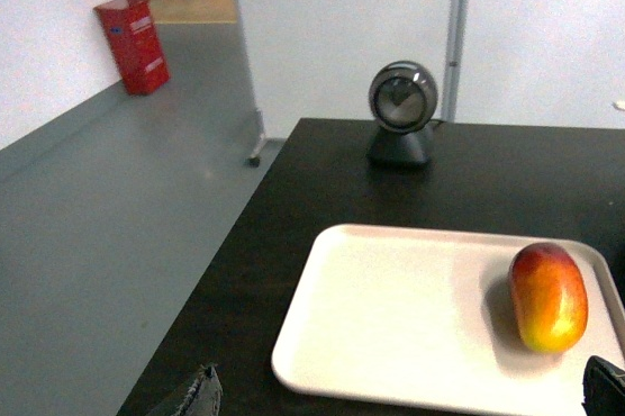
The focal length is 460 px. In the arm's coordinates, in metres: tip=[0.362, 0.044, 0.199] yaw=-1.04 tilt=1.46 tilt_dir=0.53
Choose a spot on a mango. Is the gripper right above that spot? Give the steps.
Mango: pixel (547, 296)
Spot straight below the gripper: below the picture
Offset right in the picture ~ 0.141 m
Offset up in the picture ~ 0.210 m
Picture right, in the arm's axes = (cos(yaw), sin(yaw)) = (cos(-1.04), sin(-1.04)) = (0.506, -0.862)
Picture up, in the arm's axes = (-sin(yaw), cos(yaw)) = (0.862, 0.506)
Move = offset right * picture right + offset up * picture up = 0.141 * (0.506, -0.862) + 0.210 * (0.862, 0.506) = (0.252, -0.015) m
Goal = tip + move = (0.362, 0.044) + (0.252, -0.015) = (0.614, 0.029) m
Length of the move = sqrt(0.252**2 + (-0.015)**2) = 0.252 m
Lined up (within 0.02 m)? 0.252 >= 0.02, so no
